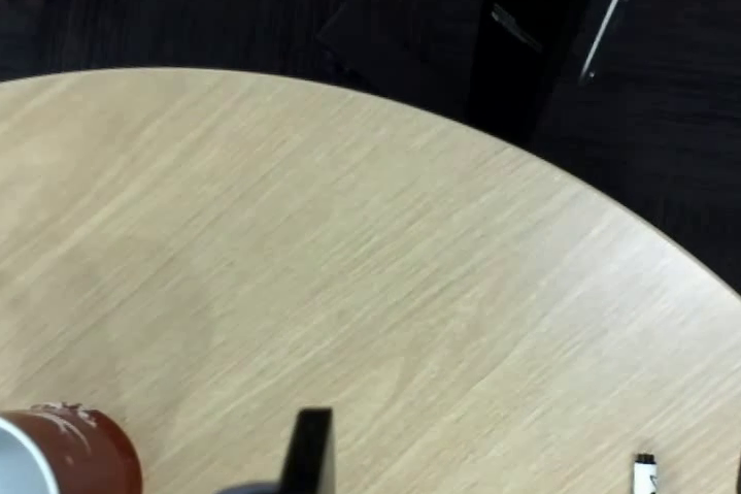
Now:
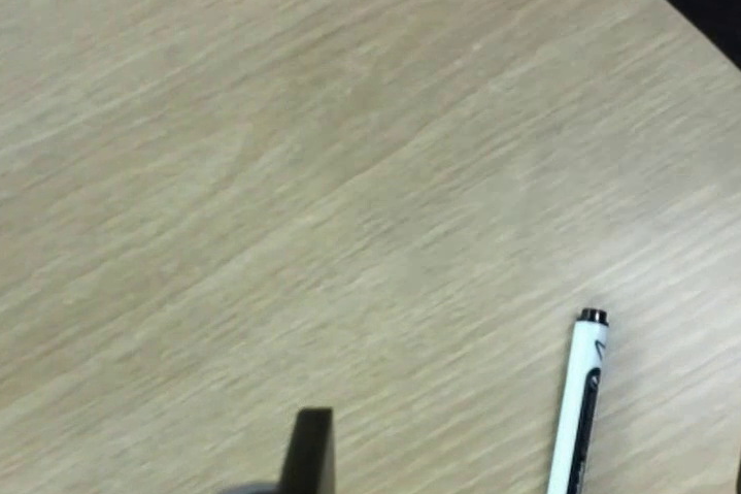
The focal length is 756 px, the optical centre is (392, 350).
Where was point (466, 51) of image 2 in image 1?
[536, 286]
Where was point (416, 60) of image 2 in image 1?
[504, 297]
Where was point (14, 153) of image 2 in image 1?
[250, 398]
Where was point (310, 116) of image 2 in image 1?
[441, 345]
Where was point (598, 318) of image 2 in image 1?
[648, 460]
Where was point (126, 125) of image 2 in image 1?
[320, 369]
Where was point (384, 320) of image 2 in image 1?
[512, 475]
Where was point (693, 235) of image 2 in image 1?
[700, 391]
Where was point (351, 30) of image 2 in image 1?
[458, 282]
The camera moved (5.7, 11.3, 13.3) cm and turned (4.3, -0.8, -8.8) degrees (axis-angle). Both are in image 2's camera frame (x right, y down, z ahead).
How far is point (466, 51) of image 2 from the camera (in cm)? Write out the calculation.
In image 1: (536, 286)
Lens distortion: small
With the camera's turn undone = (536, 286) rotated by (-4.3, 0.8, 8.8) degrees = (550, 366)
Parallax in y = 366 - 51 = 315 px
Pixels from centre = 366 - 350 = 16 px
Depth = (focal length * move down - pixels from centre * move ahead) / parallax = (756 * 11.3 - 16 * 13.3) / 315 = (8542.8 - 212.8) / 315 = 8330 / 315 = 26.4 cm
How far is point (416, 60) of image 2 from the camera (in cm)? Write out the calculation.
In image 1: (504, 297)
Lens distortion: small
With the camera's turn undone = (504, 297) rotated by (-4.3, 0.8, 8.8) degrees = (517, 372)
Parallax in y = 372 - 60 = 312 px
Pixels from centre = 372 - 350 = 22 px
Depth = (focal length * move down - pixels from centre * move ahead) / parallax = (756 * 11.3 - 22 * 13.3) / 312 = (8542.8 - 292.6) / 312 = 8250.2 / 312 = 26.4 cm
